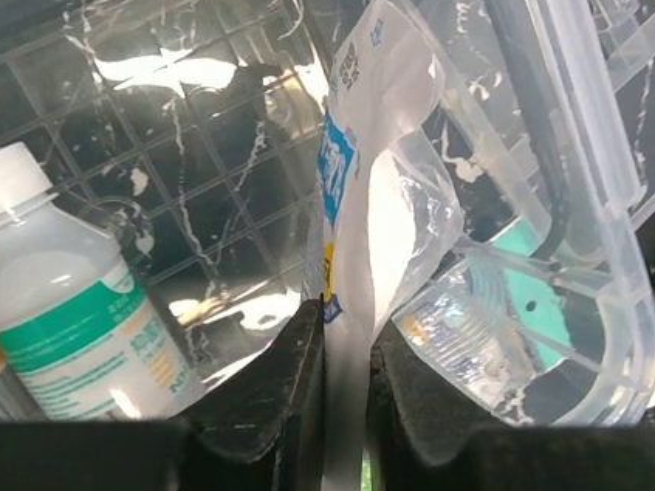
The green label is roughly 1.3 cm across.
The green label appears at a camera distance of 17.3 cm.
